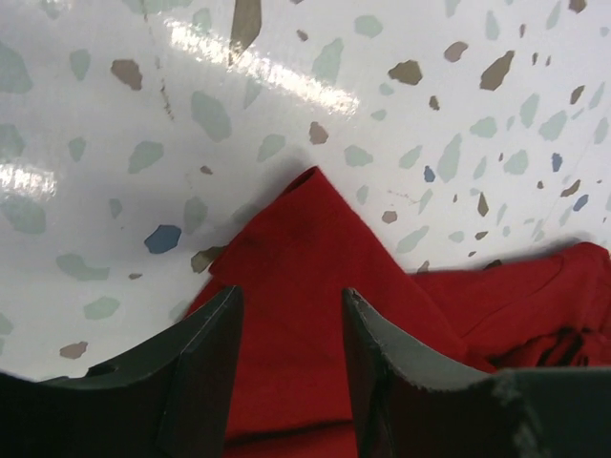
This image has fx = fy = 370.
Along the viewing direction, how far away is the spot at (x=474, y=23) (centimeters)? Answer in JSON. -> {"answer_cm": 17.8}
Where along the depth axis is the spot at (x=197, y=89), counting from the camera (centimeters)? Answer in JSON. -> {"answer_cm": 14.0}
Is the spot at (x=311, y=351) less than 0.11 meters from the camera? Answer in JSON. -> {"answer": false}
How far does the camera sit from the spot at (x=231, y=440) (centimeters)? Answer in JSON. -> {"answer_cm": 22.0}
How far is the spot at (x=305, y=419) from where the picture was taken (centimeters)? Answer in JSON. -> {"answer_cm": 23.8}
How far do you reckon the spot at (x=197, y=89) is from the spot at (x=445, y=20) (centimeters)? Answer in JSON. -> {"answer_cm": 11.9}
